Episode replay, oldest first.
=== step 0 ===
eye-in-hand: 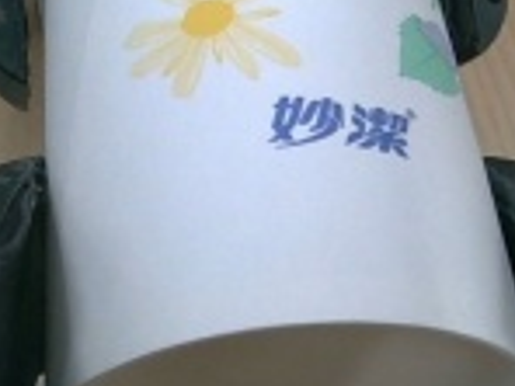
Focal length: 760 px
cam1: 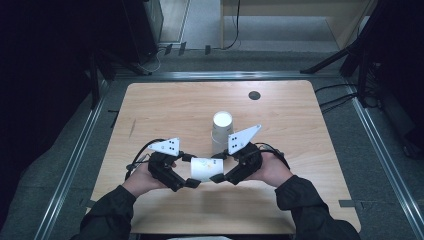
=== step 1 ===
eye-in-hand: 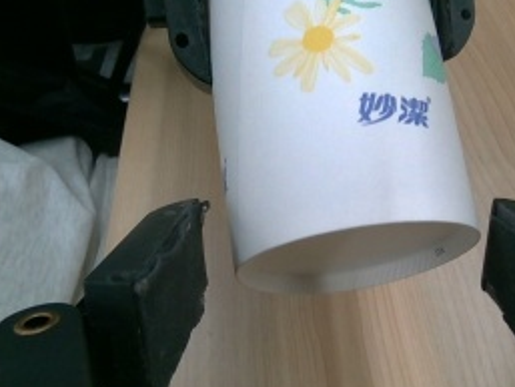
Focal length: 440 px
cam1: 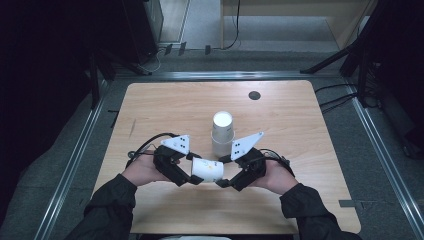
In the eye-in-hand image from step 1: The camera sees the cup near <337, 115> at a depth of 8.9 centimetres.
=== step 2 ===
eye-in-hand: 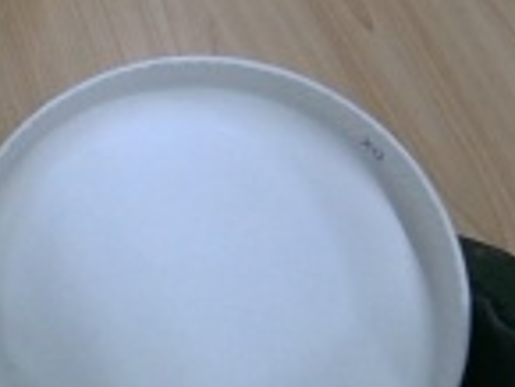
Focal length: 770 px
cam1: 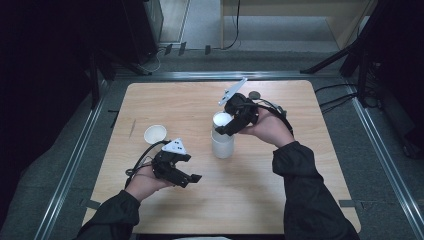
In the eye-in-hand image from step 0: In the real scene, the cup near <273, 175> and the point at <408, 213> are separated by 1.4 centimetres, point to point.
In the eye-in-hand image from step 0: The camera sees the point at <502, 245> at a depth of 8.3 centimetres.
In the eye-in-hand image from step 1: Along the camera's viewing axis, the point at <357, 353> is 19.1 centimetres out.
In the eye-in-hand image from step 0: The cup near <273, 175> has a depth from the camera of 7.1 centimetres.
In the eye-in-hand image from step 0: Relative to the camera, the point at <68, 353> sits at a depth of 7.4 centimetres.
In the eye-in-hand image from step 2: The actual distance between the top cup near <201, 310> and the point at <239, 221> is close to 1.1 centimetres.
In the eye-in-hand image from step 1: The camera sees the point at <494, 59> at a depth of 27.3 centimetres.
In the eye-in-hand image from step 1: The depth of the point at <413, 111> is 9.1 centimetres.
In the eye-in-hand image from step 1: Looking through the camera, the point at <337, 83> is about 9.1 centimetres away.
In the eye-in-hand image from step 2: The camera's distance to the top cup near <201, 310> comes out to 8.5 centimetres.
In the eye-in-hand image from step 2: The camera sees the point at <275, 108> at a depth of 9.5 centimetres.
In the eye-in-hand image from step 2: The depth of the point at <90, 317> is 8.2 centimetres.
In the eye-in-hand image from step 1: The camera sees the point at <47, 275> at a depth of 24.3 centimetres.
